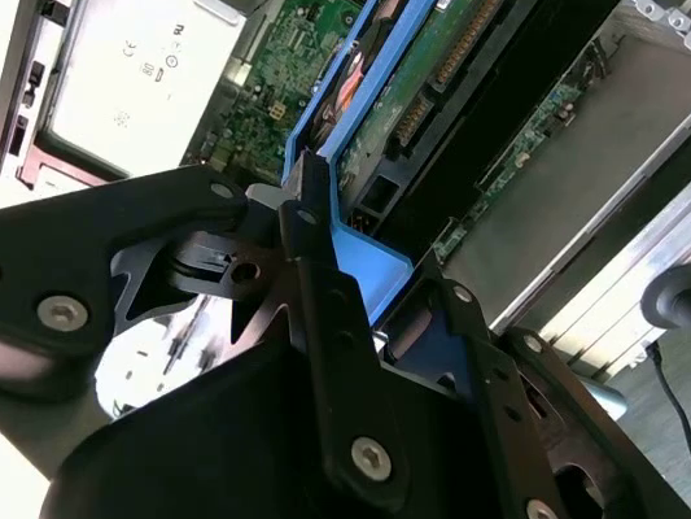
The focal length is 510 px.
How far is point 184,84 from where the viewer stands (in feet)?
0.91

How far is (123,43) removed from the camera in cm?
26.4

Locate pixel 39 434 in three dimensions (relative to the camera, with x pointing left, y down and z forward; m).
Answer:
(0.038, 0.022, 0.062)

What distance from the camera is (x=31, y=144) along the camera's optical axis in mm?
283

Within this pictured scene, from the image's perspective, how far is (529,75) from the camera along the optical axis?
0.12 m

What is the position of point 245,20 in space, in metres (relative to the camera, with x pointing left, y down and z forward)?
(0.052, -0.124, 0.260)

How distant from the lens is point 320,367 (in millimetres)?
74

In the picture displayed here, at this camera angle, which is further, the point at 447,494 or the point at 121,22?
the point at 121,22

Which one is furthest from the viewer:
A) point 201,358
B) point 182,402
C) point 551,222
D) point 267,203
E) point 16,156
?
point 201,358

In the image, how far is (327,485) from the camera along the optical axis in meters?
0.06

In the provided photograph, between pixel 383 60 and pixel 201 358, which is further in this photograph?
pixel 201 358

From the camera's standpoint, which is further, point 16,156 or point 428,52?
point 16,156

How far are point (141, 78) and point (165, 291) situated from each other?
0.713ft

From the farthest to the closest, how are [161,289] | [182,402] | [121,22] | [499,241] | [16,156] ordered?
[499,241] > [16,156] > [121,22] > [161,289] > [182,402]

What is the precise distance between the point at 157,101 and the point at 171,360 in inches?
13.77

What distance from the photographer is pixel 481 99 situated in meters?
0.12

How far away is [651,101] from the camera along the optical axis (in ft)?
1.10

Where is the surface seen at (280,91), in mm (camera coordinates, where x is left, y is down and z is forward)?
(54, -139, 417)

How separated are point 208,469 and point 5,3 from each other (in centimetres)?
27.8

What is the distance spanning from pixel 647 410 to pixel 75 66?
211.5 cm

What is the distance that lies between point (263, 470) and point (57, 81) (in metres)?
0.28

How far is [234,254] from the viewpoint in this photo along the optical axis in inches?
4.09

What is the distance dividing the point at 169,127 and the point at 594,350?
52.2 centimetres
